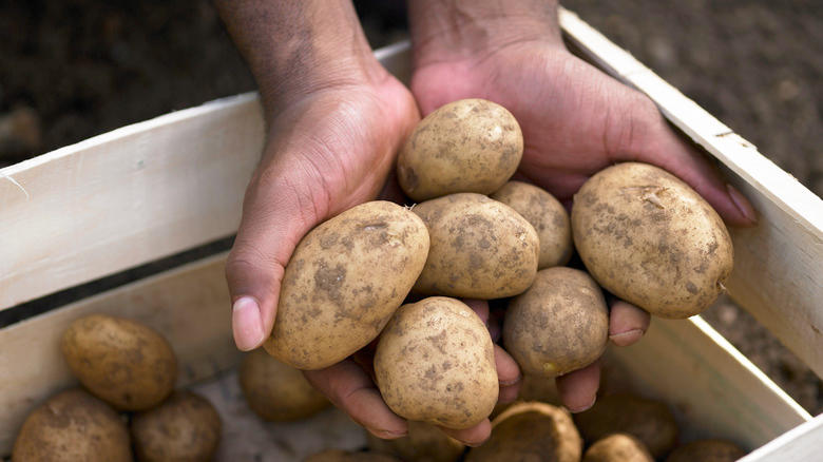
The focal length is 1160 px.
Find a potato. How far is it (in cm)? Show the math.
Position in the image: (346, 283)
Edges: (283, 361), (407, 211)
Span in pixels = √((407 - 283)² + (361 - 211)²) = 195 px
True span ≈ 8.0 cm
Depth = focal length · true span / span in pixels = 1160 · 8.0 / 195 = 47.6 cm
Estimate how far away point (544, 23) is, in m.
0.622
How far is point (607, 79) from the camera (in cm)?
57.7
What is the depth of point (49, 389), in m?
0.587
